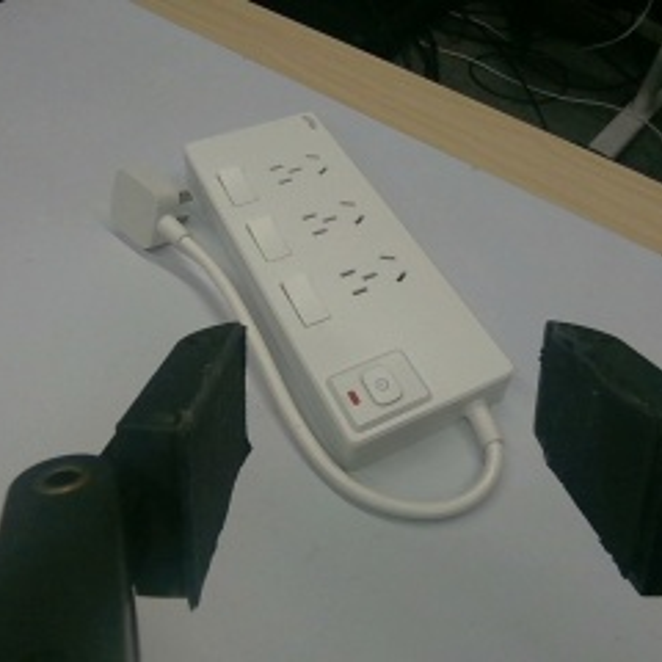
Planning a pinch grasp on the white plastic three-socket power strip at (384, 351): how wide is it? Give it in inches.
3.5 inches
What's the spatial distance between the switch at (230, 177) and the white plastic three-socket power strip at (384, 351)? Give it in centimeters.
14.0 centimeters
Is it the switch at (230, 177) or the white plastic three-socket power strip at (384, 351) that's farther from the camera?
The switch
